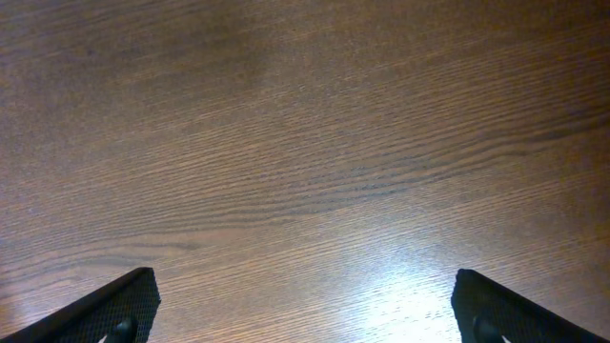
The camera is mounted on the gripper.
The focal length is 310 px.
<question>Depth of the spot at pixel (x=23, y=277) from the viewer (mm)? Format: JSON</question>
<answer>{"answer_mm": 240}</answer>
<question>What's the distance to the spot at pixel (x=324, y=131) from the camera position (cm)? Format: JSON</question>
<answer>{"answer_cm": 23.8}</answer>
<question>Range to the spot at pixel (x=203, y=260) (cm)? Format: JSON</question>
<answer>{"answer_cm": 24.2}</answer>
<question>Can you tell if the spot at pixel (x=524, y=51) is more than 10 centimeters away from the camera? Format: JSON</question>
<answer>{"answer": true}</answer>
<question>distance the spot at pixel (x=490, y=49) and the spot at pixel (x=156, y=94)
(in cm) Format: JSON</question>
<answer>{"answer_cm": 25.9}</answer>
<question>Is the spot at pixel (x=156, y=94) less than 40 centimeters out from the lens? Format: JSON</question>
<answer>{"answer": true}</answer>
